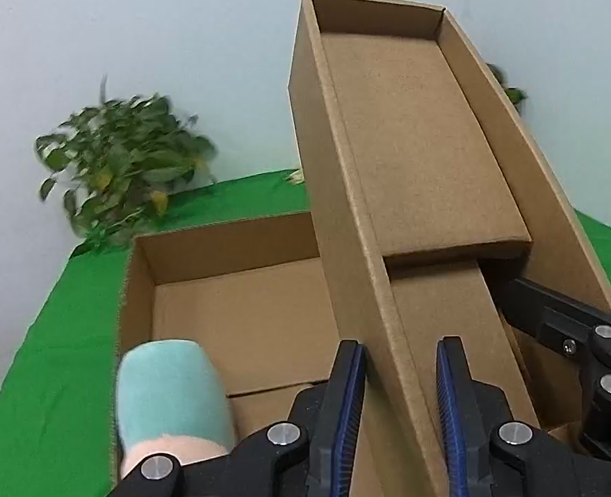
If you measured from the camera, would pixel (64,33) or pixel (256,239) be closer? pixel (256,239)
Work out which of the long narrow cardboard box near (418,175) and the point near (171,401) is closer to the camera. long narrow cardboard box
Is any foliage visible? Yes, on the left and right.
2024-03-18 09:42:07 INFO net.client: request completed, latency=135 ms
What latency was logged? 135 ms
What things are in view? There are open cardboard boxes, a soft-looking teal and pink object, leafy plants, a green cloth and black gripper parts.
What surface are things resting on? They are resting on a surface covered with green cloth.
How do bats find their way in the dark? Many bats use echolocation, making calls and listening for the echoes.
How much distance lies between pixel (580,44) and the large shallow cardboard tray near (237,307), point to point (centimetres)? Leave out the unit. 93.8
